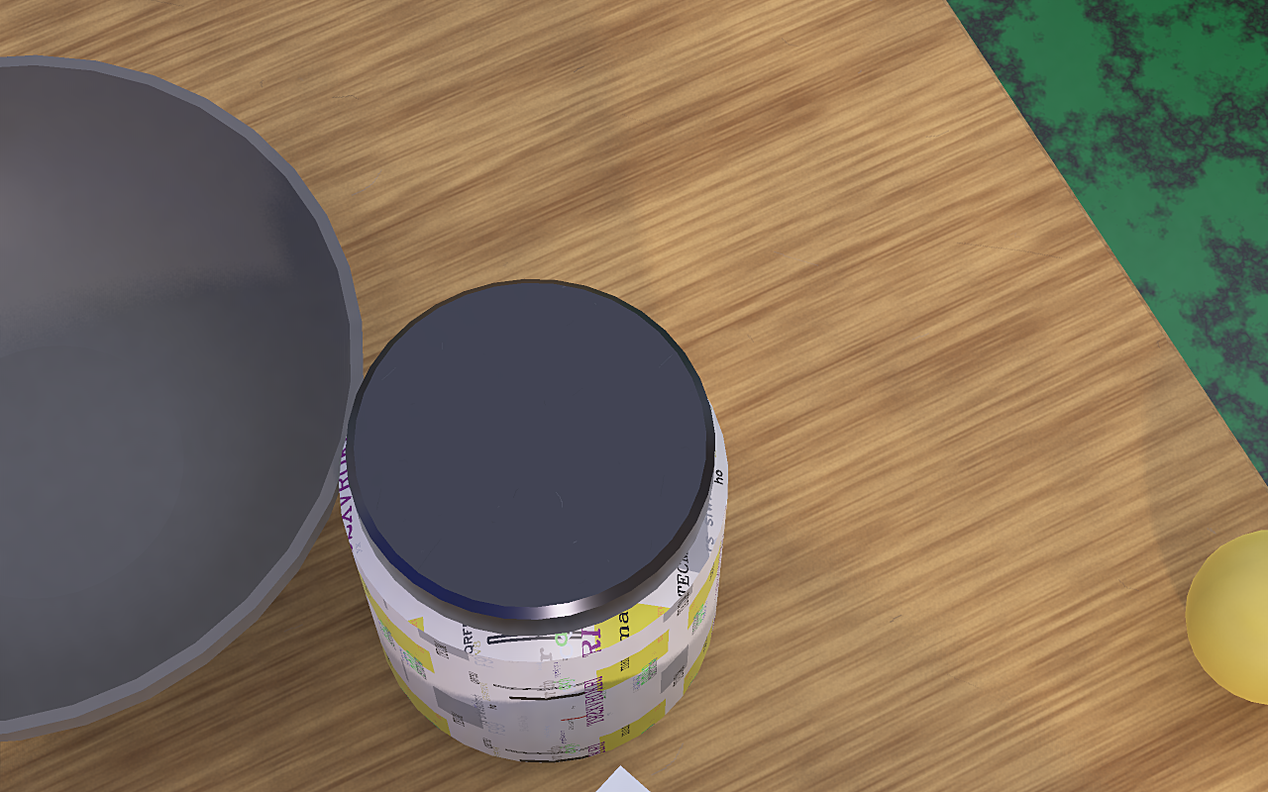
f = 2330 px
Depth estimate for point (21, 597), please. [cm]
59 centimetres.
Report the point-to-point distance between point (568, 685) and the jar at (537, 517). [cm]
5 centimetres.
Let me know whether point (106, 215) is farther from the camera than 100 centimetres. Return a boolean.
False
